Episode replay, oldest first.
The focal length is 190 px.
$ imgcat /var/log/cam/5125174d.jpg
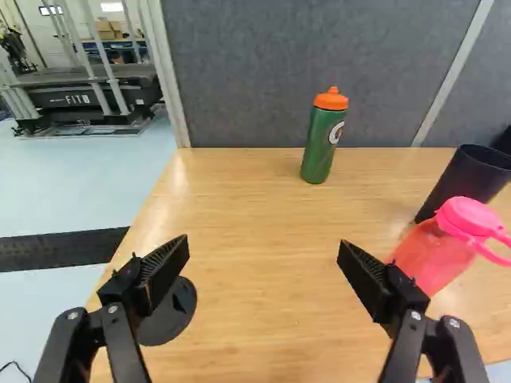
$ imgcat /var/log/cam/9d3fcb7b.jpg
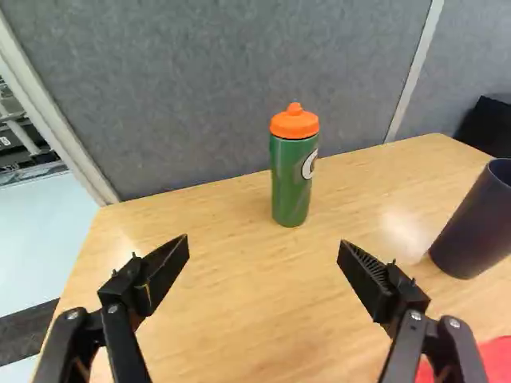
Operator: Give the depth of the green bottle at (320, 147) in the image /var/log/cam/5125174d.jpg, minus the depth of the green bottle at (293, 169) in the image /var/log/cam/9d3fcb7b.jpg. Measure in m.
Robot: 0.151 meters
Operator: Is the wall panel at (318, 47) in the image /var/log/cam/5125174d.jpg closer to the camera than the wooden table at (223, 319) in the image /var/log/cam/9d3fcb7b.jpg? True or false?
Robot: false
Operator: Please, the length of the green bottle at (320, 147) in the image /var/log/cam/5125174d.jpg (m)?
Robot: 0.222 meters
